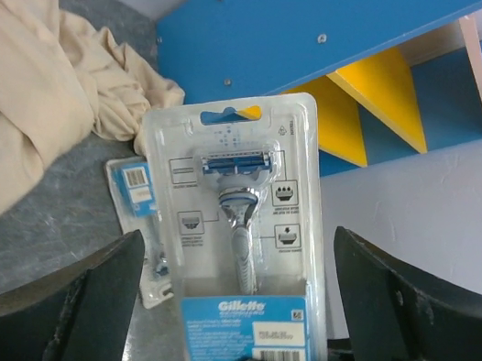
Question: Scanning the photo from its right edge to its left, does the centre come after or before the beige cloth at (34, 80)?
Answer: before

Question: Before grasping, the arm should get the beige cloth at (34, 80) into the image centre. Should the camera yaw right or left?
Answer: left

